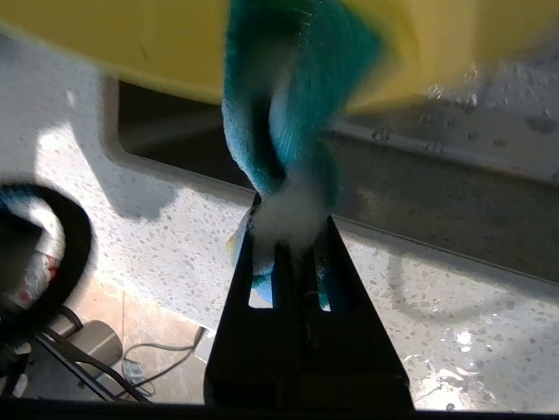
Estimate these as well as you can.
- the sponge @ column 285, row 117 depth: 9.8cm
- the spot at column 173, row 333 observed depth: 138.5cm
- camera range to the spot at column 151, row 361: 141.4cm
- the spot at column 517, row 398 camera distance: 19.3cm
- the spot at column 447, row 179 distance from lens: 30.2cm
